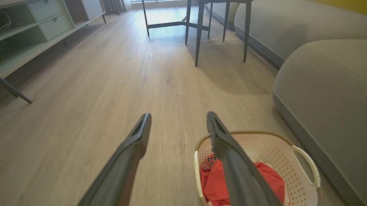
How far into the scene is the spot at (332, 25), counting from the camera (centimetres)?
63.7
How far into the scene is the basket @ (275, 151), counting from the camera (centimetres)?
43.3
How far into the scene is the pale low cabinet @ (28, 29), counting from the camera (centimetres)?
103.2
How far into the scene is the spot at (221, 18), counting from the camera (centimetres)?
182.1
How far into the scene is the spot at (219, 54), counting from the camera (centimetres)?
120.5
